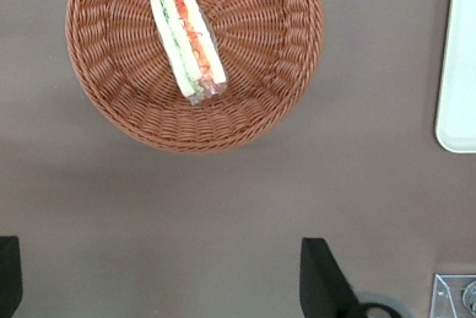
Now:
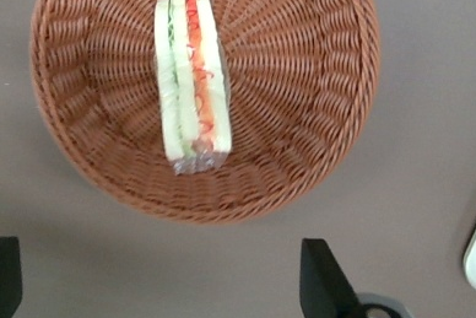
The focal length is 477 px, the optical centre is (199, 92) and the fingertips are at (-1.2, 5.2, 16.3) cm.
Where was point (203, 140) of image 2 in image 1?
[205, 77]
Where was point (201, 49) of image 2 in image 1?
[189, 18]
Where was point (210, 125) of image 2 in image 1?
[208, 67]
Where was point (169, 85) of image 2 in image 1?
[173, 48]
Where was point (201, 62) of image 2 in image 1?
[191, 27]
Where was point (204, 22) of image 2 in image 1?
[186, 0]
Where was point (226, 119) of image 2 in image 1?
[218, 61]
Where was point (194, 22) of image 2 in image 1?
[180, 2]
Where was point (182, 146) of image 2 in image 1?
[192, 86]
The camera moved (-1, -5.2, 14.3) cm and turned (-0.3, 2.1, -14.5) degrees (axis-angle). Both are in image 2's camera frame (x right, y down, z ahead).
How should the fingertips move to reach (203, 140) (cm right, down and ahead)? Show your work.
Match in image 1: (205, 77)
Lens distortion: small
With the camera's turn undone = (205, 77) rotated by (0.3, -2.1, 14.5) degrees = (192, 74)
Shift in y = 74 − 140 = -66 px
Pixels from centre = 74 − 92 = -18 px
Depth = (focal length × move down − pixels from centre × move ahead) / shift = (477 × (-5.2) − (-18) × 14.3) / (-66) = (-2480.4 − (-257.4)) / (-66) = -2223 / (-66) = 33.7 cm
Right of the camera = (x − centre x) × depth / focal length = (203 − 199) × 33.7 / 477 = 0.3 cm
Down from the camera = (y − centre y) × depth / focal length = (140 − 92) × 33.7 / 477 = 3.4 cm
Offset = (right, down, depth) − fingertips = (0.3, 3.4, 33.7) − (-1.2, 5.2, 16.3) = (1.5, -1.8, 17.4) cm
Would the fingertips close on that exact spot? no
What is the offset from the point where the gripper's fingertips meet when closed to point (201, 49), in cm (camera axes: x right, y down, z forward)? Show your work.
Match in image 1: (189, 18)
Lens distortion: small
With the camera's turn undone = (189, 18) rotated by (0.3, -2.1, 14.5) degrees = (191, 13)
Shift in y = 13 − 49 = -36 px
Pixels from centre = 13 − 92 = -79 px
Depth = (focal length × move down − pixels from centre × move ahead) / shift = (477 × (-5.2) − (-79) × 14.3) / (-36) = (-2480.4 − (-1129.7)) / (-36) = -1350.7 / (-36) = 37.5 cm
Right of the camera = (x − centre x) × depth / focal length = (201 − 199) × 37.5 / 477 = 0.2 cm
Down from the camera = (y − centre y) × depth / focal length = (49 − 92) × 37.5 / 477 = -3.4 cm
Offset = (right, down, depth) − fingertips = (0.2, -3.4, 37.5) − (-1.2, 5.2, 16.3) = (1.4, -8.6, 21.2) cm
Would the fingertips close on that exact spot? no
